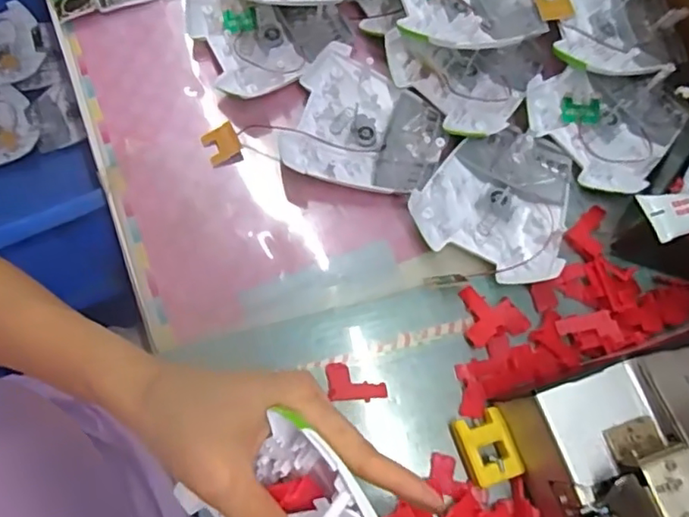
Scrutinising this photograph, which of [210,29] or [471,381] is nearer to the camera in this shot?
[471,381]

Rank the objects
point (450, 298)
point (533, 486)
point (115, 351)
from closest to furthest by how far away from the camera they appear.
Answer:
point (115, 351) < point (533, 486) < point (450, 298)

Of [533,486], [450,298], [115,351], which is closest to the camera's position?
[115,351]

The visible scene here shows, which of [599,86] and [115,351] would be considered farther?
[599,86]

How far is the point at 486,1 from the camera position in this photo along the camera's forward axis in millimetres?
409

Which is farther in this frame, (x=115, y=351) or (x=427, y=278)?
(x=427, y=278)

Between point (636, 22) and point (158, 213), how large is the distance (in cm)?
37.3

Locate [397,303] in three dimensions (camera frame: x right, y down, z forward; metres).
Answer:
(0.035, 0.030, 0.392)

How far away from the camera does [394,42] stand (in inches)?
16.40

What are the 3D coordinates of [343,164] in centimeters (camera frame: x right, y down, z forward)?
(-0.1, -6.4, 40.4)

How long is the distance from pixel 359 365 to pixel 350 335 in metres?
0.021

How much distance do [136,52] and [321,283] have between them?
0.733ft

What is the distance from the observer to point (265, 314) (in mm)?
386

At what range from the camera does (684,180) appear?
378 mm

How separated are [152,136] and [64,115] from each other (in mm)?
399

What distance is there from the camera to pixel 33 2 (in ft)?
2.366

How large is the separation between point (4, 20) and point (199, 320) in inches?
23.16

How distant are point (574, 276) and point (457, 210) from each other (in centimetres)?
8.7

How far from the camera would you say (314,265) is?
398 mm

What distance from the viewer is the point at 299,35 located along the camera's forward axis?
43.8 cm

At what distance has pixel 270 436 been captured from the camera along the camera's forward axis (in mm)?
249

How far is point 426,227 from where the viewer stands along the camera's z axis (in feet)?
1.285

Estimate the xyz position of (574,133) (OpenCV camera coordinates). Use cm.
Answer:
(15.8, -8.7, 41.5)
